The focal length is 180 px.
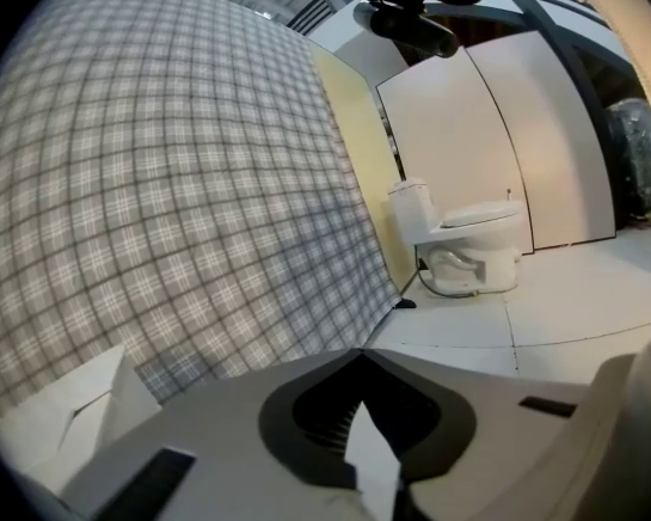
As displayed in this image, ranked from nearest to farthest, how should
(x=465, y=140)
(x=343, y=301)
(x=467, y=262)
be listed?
(x=343, y=301) → (x=467, y=262) → (x=465, y=140)

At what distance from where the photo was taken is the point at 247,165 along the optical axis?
445mm

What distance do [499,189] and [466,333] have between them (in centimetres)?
105.8

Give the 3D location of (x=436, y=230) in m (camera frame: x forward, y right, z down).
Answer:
(0.748, 0.519, -0.148)

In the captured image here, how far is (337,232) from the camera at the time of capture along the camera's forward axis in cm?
66.0

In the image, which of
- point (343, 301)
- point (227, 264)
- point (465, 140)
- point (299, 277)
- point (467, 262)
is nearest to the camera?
point (227, 264)

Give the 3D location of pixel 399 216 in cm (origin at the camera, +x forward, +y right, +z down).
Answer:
(82.6, 36.0, -21.8)

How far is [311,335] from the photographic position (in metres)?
0.51

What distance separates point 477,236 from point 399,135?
108.4 cm

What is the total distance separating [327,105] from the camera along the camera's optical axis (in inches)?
29.49

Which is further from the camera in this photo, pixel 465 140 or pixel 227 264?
pixel 465 140

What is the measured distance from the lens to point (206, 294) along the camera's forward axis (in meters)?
0.34

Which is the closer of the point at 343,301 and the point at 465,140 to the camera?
the point at 343,301

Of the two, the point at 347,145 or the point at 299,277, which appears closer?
the point at 299,277

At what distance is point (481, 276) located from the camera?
716 millimetres

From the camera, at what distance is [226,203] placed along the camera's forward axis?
0.40 m

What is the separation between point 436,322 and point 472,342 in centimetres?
20.7

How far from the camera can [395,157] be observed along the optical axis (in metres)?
1.27

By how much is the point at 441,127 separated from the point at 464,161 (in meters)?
0.32

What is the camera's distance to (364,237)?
0.79 m

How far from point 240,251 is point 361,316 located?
0.50 m

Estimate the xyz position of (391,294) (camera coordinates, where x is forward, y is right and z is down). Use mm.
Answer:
(857, 328, 172)

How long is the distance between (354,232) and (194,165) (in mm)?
578
